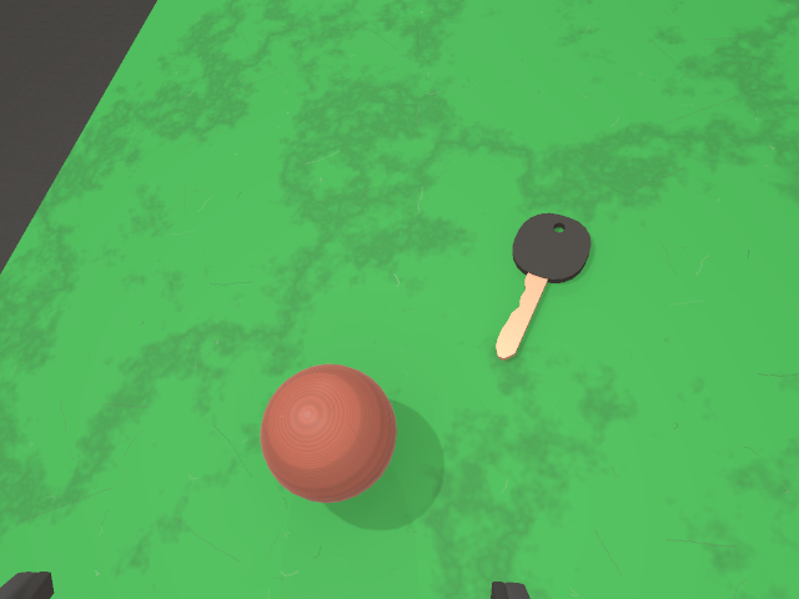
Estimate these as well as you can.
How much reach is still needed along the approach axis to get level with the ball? 5.2cm.
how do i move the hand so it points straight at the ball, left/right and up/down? Right 0.5cm; up 0.2cm.
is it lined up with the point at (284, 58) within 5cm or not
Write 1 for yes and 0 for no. 0
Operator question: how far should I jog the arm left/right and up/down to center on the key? Right 7.3cm; up 3.3cm.
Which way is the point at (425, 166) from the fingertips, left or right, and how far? Right 3.4cm.
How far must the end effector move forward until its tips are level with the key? 11.0cm.
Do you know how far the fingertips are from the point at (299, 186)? 16.9cm.
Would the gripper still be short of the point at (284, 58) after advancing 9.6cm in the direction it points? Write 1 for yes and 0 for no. 1
